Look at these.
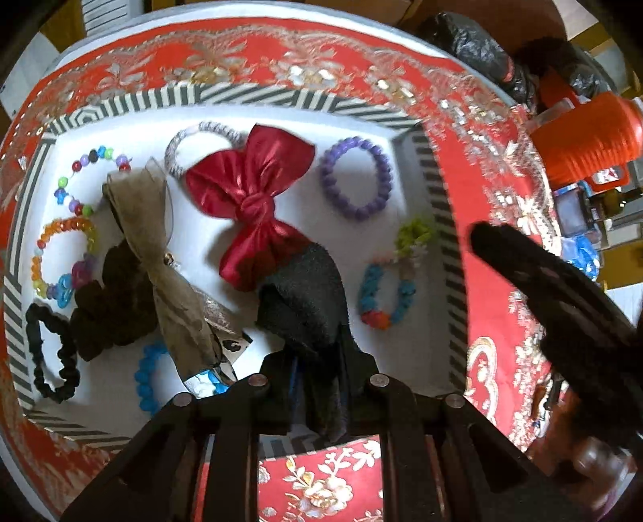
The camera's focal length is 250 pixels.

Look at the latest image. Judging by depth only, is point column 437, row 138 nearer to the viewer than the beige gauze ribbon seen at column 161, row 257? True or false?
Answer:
False.
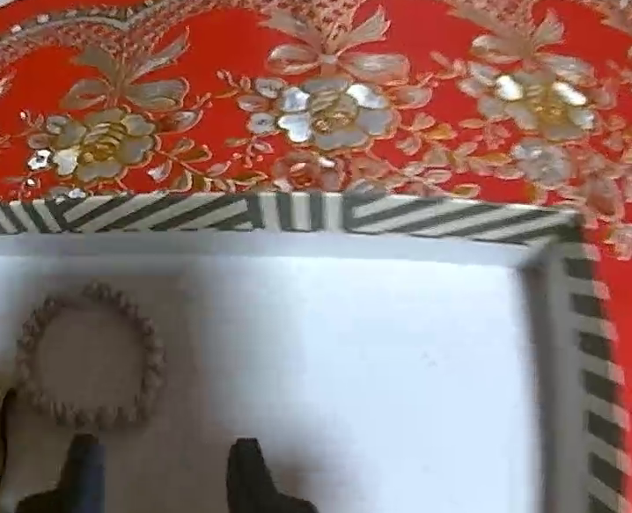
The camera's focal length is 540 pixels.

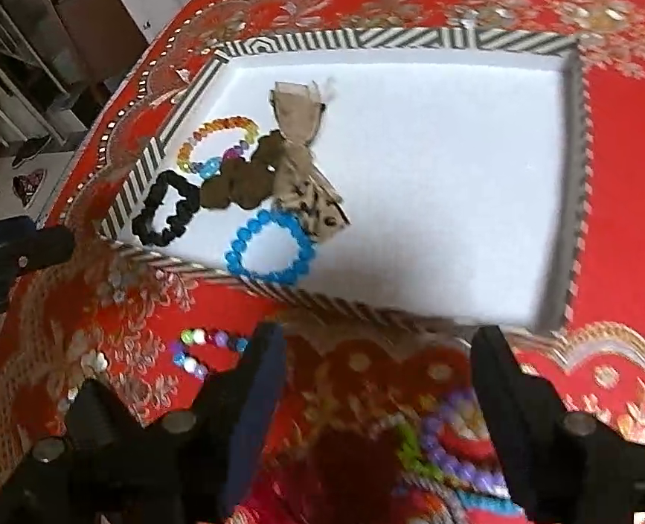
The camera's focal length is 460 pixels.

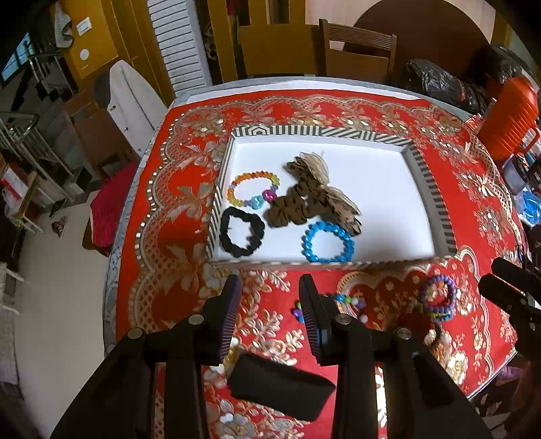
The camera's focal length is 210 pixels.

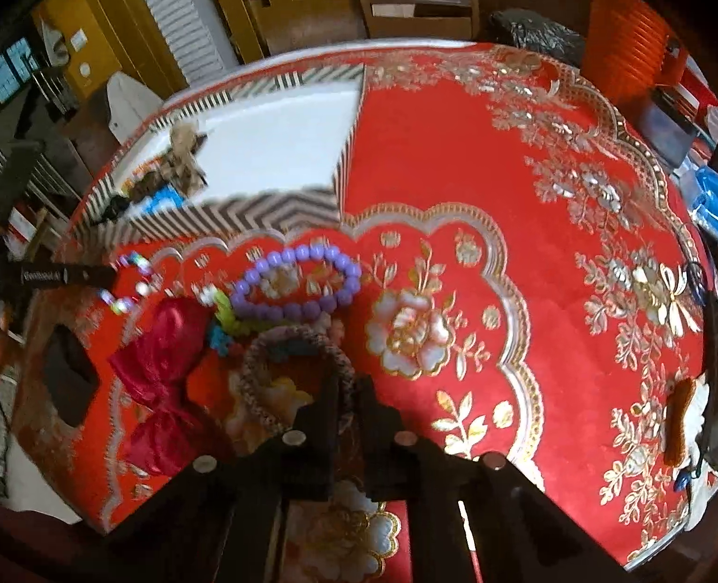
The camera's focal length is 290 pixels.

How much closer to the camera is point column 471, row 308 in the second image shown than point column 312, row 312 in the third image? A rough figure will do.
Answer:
9 cm.
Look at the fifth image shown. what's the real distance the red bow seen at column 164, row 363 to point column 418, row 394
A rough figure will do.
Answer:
About 14 cm.
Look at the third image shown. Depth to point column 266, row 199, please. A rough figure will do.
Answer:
About 33 cm.
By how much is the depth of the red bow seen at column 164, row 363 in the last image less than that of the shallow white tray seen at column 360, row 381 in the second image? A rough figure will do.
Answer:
5 cm.
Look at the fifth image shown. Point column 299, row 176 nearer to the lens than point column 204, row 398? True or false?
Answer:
False.
